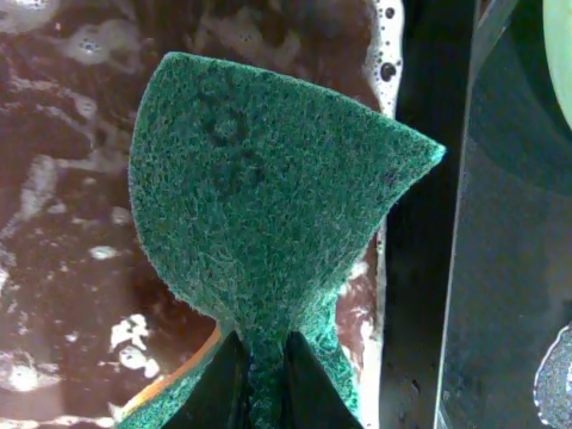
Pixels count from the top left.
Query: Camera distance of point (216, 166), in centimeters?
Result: roughly 7.9 cm
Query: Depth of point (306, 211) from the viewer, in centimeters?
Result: roughly 8.2 cm
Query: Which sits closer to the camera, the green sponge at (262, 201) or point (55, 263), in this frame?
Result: the green sponge at (262, 201)
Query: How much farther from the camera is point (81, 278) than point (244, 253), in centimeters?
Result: roughly 4.1 cm
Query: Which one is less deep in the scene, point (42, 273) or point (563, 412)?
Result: point (42, 273)
